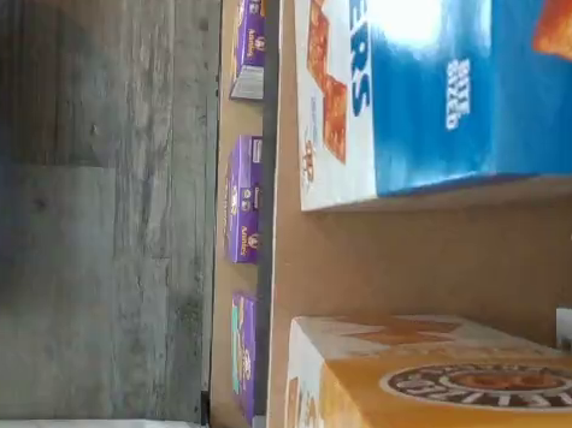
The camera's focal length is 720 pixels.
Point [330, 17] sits twenty-five centimetres from the camera.
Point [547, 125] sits twelve centimetres from the camera.
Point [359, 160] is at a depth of twenty-two centimetres.
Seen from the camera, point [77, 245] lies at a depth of one hundred two centimetres.
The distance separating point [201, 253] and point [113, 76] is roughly twenty-eight centimetres.
